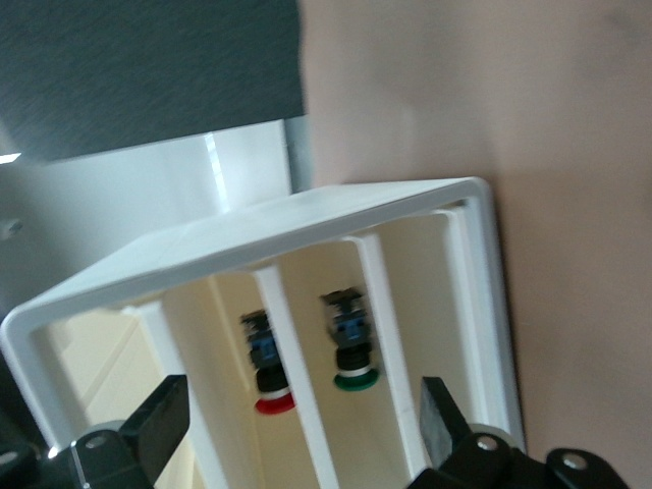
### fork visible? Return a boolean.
False

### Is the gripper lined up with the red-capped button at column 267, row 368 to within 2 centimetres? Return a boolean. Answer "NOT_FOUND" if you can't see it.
False

